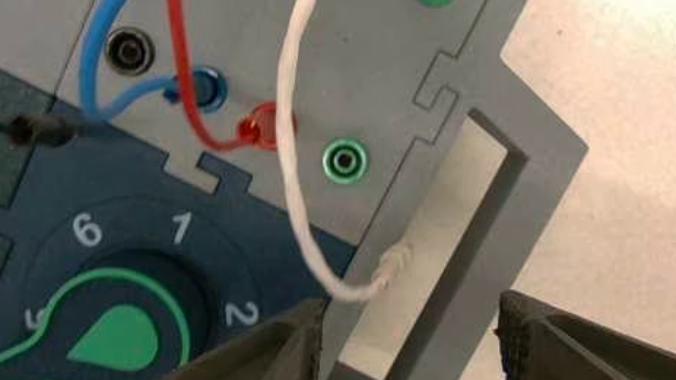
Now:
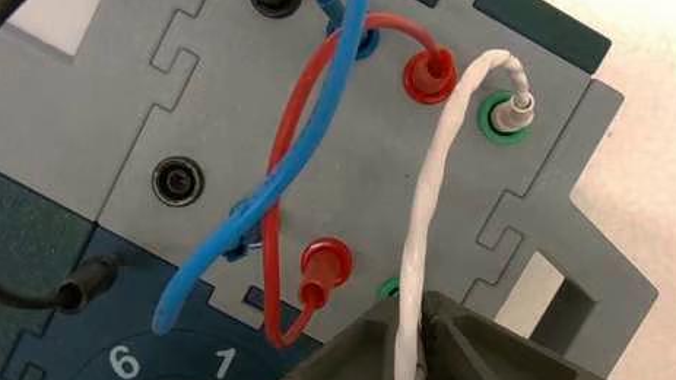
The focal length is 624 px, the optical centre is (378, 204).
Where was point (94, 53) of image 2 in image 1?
out of view
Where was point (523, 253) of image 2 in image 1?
[458, 111]
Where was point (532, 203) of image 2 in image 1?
[464, 63]
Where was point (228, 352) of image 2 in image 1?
[184, 217]
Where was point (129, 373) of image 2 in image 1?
[92, 240]
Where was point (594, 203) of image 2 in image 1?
[547, 101]
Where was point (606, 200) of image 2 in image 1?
[558, 97]
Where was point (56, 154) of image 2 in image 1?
[13, 30]
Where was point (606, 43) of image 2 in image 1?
out of view
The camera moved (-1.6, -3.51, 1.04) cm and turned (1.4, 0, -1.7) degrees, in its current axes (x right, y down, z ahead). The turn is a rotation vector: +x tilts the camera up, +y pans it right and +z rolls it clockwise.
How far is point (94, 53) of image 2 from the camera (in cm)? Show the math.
In image 1: out of view, so can't triangulate
Estimated depth ≈ 16.4 cm
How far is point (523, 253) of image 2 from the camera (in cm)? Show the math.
In image 1: (458, 111)
Lens distortion: small
Corrected for the turn = (458, 111) rotated by (-1.4, 0, 1.7) degrees = (460, 129)
Shift in y = 129 - 253 = -124 px
Pixels from centre = 129 - 204 = -75 px
Depth = (focal length · move down - pixels from centre · move ahead) / shift = (624 · (-3.51) - (-75) · 1.04) / (-124) = (-2190.24 - (-78)) / (-124) = -2112.24 / (-124) = 17.0 cm
